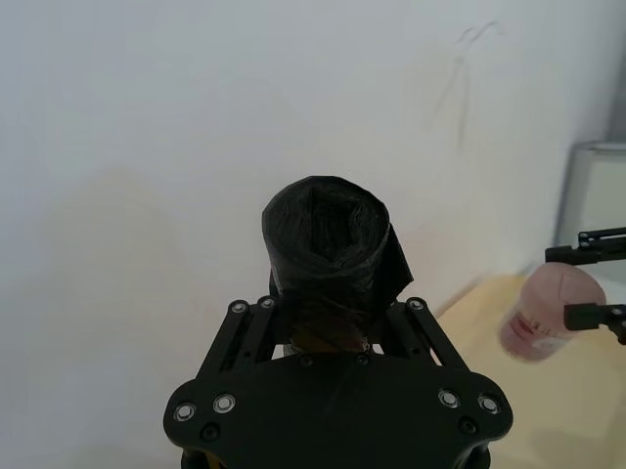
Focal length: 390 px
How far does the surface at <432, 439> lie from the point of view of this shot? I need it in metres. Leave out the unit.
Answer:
0.093
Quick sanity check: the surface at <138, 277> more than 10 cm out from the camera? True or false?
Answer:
True.
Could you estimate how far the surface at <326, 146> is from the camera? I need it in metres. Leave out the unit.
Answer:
0.326
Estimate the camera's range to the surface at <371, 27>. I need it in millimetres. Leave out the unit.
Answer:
323
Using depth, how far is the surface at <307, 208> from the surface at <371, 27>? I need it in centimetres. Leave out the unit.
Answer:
25.4
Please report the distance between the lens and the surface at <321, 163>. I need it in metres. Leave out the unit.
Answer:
0.329
